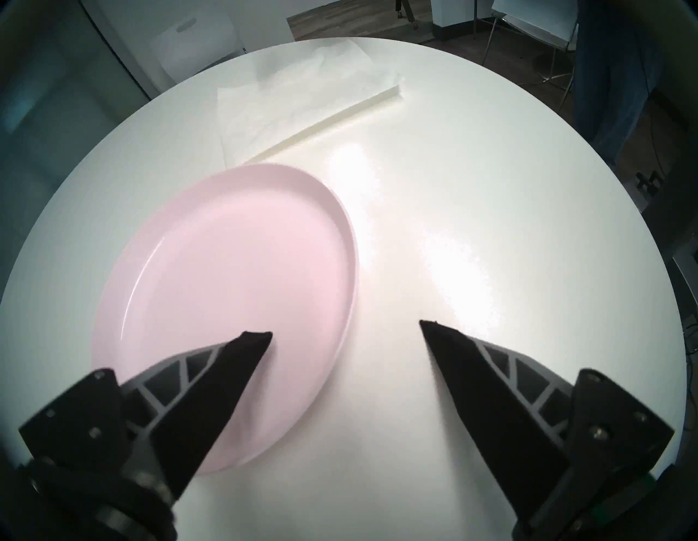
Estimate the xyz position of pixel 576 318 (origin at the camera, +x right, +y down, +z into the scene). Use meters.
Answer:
(0.100, 0.022, 0.103)

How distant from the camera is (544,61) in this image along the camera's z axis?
1.361m

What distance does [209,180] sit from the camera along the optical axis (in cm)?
19.4

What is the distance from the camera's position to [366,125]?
200 millimetres

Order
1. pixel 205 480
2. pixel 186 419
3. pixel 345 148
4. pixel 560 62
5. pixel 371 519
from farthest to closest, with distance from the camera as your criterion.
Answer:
pixel 560 62 > pixel 345 148 > pixel 205 480 > pixel 371 519 > pixel 186 419

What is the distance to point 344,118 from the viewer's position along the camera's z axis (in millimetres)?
213

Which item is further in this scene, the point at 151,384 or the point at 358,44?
the point at 358,44

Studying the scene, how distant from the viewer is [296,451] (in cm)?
10.9

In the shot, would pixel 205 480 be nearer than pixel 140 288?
Yes

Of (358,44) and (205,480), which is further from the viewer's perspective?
(358,44)

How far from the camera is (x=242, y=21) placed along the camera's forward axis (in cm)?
129.1

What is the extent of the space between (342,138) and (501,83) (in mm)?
139

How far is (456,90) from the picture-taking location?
19.6cm

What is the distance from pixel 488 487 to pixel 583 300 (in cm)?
9.0

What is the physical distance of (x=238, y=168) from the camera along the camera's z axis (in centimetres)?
19.0

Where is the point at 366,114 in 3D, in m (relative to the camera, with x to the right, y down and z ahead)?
(0.015, -0.126, 0.208)

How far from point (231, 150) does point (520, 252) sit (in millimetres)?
244

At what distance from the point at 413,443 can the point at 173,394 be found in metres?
0.089

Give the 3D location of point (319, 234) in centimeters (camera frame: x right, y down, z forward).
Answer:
(-1.7, -2.1, 16.1)

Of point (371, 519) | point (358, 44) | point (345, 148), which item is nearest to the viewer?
point (371, 519)

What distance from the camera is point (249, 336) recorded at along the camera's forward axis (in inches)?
4.49

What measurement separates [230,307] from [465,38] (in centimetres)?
251.8

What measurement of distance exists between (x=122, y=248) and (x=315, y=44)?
34.8 centimetres
